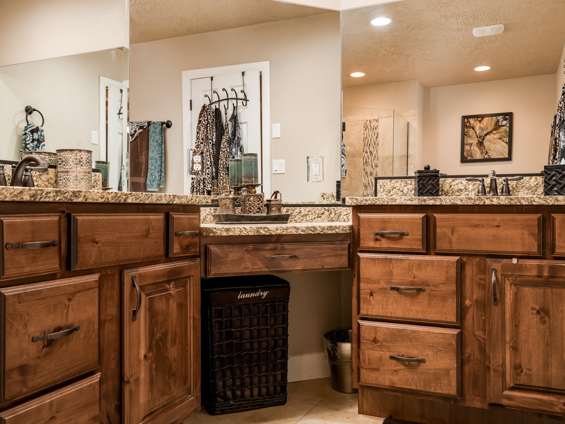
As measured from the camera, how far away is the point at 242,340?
1883 millimetres

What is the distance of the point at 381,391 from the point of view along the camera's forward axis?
178 cm

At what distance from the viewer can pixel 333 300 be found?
2445 mm

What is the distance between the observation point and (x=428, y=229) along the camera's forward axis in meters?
1.70

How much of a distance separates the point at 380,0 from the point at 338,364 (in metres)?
1.99

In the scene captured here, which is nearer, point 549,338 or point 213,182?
point 549,338

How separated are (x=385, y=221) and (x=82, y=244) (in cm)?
114

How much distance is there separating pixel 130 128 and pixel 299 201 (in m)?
0.94

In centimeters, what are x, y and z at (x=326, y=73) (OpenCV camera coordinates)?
(24, -77, 234)

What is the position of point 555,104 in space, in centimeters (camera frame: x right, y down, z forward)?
(130, -51, 195)

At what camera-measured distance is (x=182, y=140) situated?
2253 mm

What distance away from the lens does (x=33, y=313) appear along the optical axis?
105 centimetres

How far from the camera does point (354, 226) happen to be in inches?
71.6

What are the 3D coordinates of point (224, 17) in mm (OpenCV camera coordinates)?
(-314, -1059, 2295)

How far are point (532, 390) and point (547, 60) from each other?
1491 mm

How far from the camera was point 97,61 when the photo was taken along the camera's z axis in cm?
189

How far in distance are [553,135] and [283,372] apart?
1.70 meters

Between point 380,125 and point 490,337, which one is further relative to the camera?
point 380,125

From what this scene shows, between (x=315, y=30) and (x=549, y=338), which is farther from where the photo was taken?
(x=315, y=30)

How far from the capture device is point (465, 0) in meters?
2.12

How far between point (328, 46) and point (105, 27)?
1146mm
